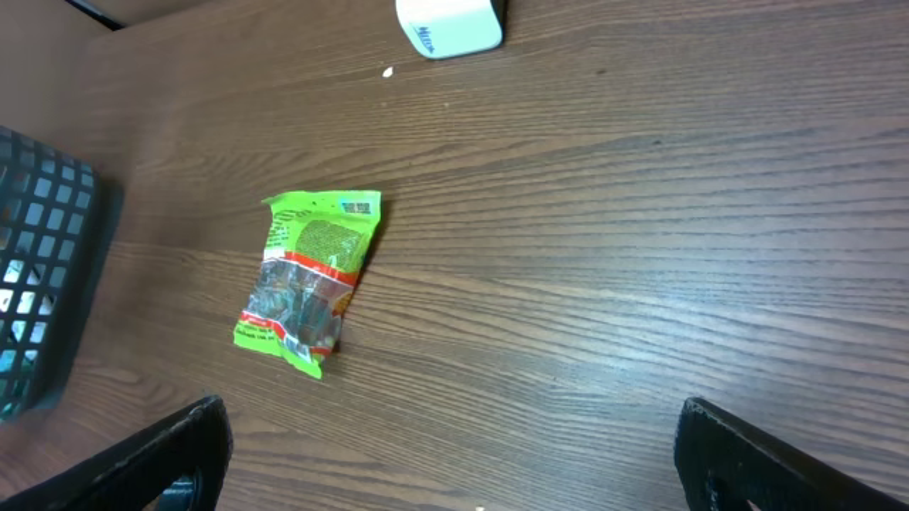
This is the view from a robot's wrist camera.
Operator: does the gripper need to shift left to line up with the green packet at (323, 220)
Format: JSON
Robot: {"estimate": true}
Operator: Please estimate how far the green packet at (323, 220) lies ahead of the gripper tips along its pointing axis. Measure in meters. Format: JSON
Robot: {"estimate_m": 0.335}
